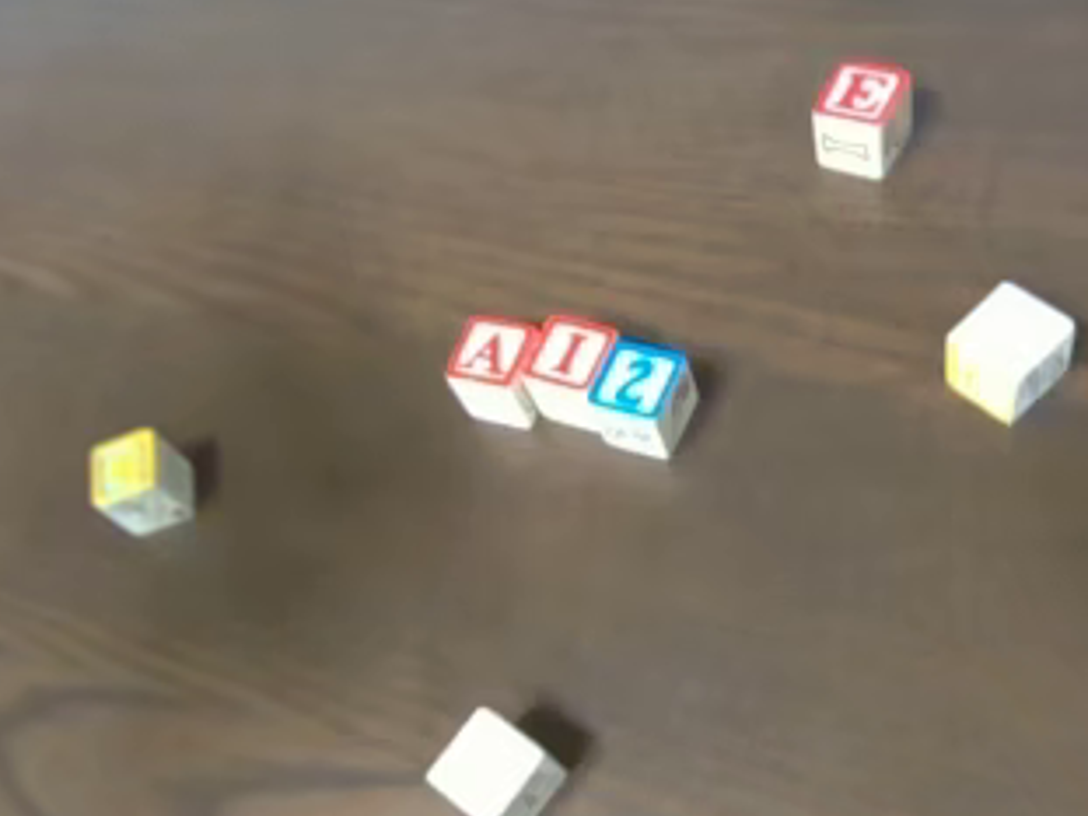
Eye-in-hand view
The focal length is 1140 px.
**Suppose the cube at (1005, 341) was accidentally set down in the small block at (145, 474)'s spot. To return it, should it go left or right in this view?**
right

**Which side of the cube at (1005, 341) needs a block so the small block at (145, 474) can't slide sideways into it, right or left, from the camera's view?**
left

